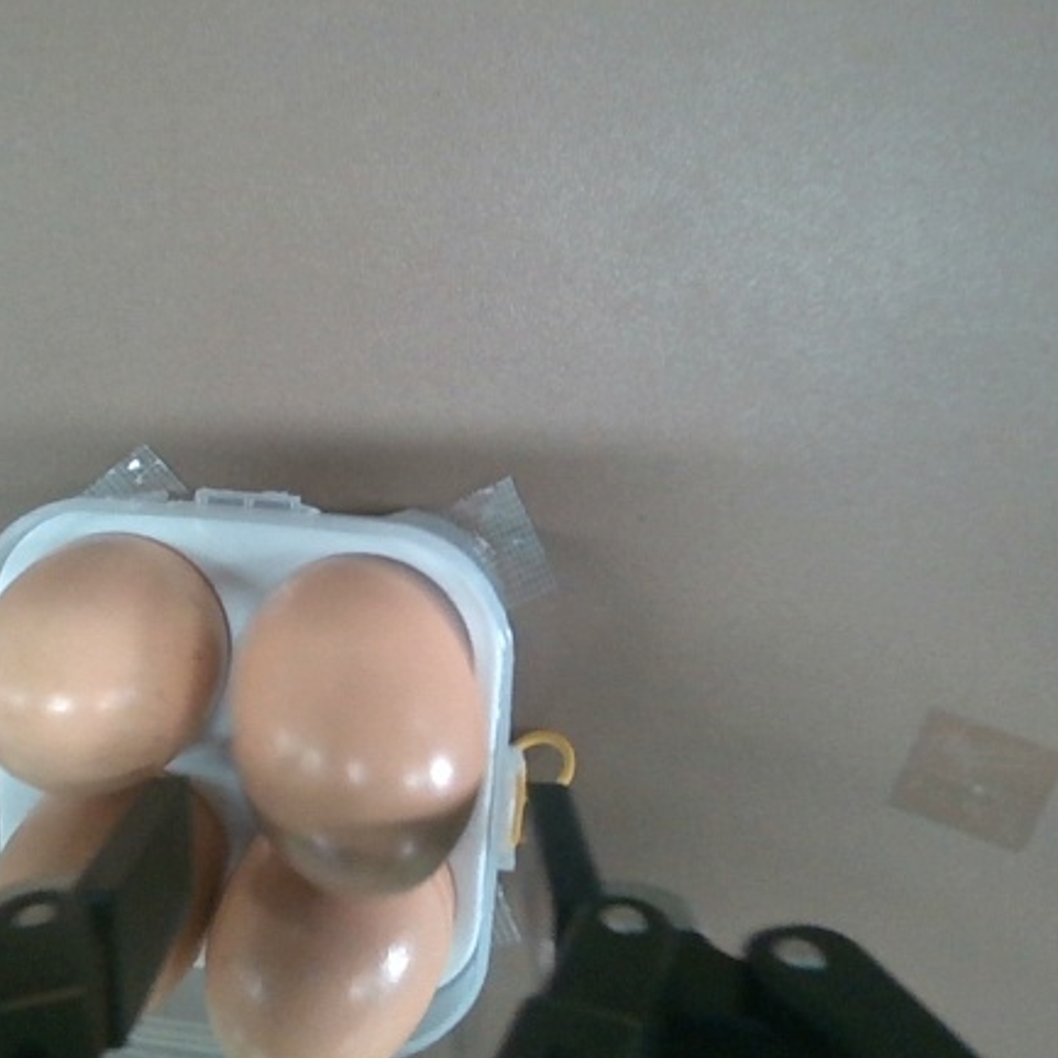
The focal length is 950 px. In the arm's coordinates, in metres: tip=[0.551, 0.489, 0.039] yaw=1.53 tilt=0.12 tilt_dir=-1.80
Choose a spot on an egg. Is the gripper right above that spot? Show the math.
Egg: pixel (331, 951)
Where the gripper would land: (361, 831)
Error right in the picture ≈ -0.002 m
Error up in the picture ≈ -0.010 m
Picture right, in the arm's axes = (cos(yaw), sin(yaw)) = (cos(1.53), sin(1.53)) = (0.041, 0.999)
Picture up, in the arm's axes = (-sin(yaw), cos(yaw)) = (-0.999, 0.041)
Move = error right × picture right + error up × picture up = -0.002 × (0.041, 0.999) + (-0.010) × (-0.999, 0.041) = (0.010, -0.002) m
Target = tip + move = (0.551, 0.489) + (0.010, -0.002) = (0.561, 0.487) m
Distance to move = √(0.010² + (-0.002)²) = 0.010 m
Lined up (within 0.02 m)? 0.010 < 0.02, so yes
